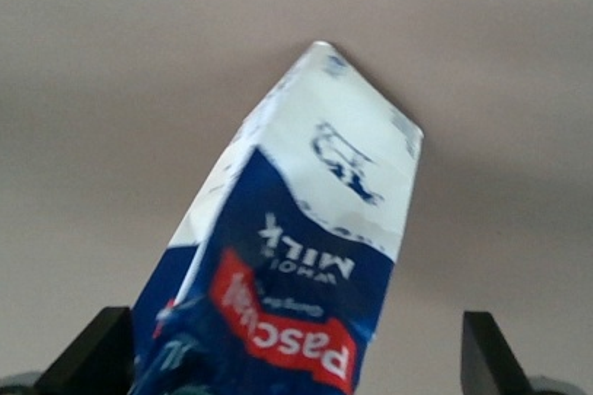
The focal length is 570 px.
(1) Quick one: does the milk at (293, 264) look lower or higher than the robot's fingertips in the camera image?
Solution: Higher
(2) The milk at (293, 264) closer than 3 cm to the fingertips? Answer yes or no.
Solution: Yes
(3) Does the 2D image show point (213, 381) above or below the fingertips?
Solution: Below
